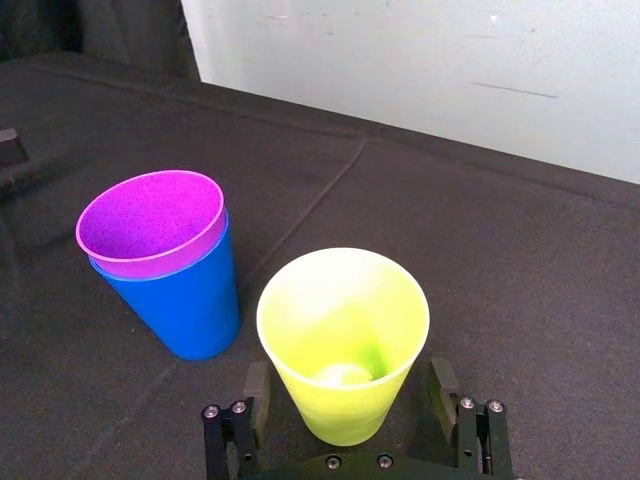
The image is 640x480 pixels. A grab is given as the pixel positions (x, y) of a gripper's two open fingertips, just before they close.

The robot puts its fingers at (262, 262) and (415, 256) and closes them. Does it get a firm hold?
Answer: No

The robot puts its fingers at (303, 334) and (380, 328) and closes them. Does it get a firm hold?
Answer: No

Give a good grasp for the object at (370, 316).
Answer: [[243, 350], [444, 352]]

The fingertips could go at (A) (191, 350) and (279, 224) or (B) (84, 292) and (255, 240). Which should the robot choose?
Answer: B

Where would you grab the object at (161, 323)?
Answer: [[81, 292], [251, 225]]

